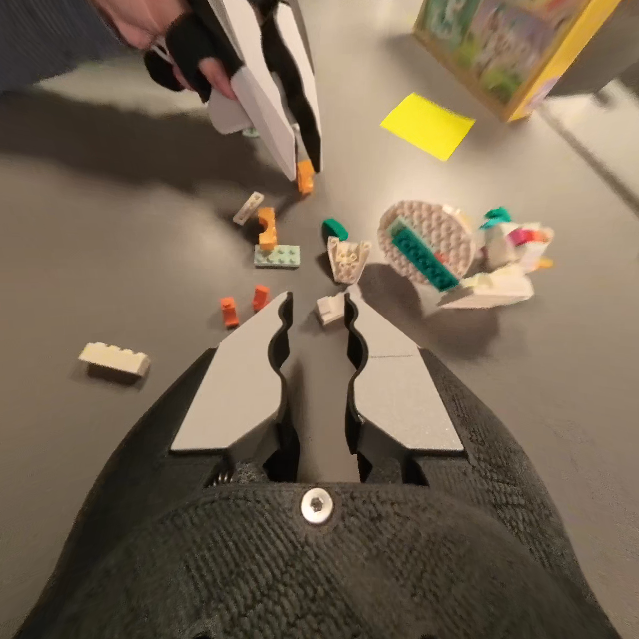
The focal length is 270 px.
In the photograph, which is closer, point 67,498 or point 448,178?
point 67,498

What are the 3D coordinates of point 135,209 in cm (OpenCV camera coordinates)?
(-13.5, -8.1, 19.6)

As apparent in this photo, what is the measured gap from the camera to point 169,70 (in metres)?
0.204

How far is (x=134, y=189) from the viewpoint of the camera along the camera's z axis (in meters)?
0.203

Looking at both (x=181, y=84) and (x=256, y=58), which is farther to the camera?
(x=181, y=84)

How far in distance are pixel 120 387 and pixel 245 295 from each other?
0.087m

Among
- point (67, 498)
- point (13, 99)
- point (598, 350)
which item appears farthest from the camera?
point (13, 99)

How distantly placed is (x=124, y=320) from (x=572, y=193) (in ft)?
1.339

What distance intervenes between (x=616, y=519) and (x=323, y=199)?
281 mm

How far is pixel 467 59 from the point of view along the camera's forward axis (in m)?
0.315

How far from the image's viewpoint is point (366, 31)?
347 millimetres

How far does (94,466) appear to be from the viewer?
0.134 m

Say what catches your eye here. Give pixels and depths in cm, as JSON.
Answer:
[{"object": "long cream brick", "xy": [114, 359], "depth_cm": 14.8}, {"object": "picture box", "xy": [501, 52], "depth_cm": 28.3}, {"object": "mint plate", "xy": [282, 256], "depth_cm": 19.2}, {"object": "small white brick", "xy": [330, 308], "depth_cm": 17.5}, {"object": "white wedge plate", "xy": [347, 259], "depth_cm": 19.7}]

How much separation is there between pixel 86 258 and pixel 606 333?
1.241 ft

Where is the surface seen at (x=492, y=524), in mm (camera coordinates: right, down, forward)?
(32, 38, 49)

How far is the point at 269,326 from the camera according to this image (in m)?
0.106

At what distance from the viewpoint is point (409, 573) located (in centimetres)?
4.2

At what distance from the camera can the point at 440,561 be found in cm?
4.3
